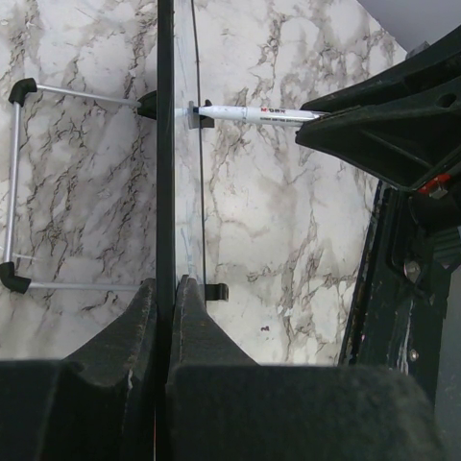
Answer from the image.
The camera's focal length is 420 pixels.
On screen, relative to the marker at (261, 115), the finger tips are lower.
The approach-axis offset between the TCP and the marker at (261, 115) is 13.7 centimetres.
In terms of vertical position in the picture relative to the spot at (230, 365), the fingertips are further up.
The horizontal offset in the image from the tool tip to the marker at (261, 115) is 5.2 centimetres to the right.
